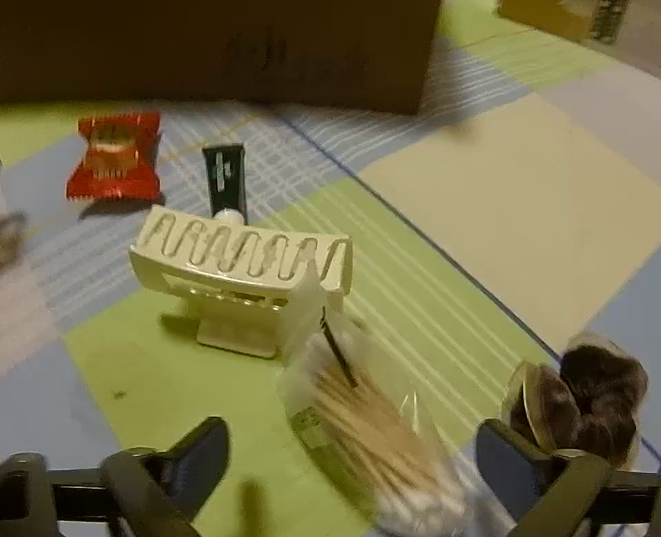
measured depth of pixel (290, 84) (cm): 31
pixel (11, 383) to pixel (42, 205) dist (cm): 11
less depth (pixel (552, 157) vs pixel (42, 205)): pixel (42, 205)
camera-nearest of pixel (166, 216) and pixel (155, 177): pixel (166, 216)
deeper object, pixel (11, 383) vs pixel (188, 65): pixel (188, 65)
